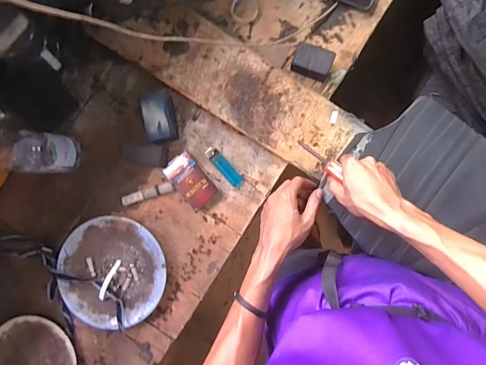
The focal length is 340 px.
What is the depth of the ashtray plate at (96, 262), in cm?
61.8
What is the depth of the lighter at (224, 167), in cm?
61.3
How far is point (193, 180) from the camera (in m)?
0.596
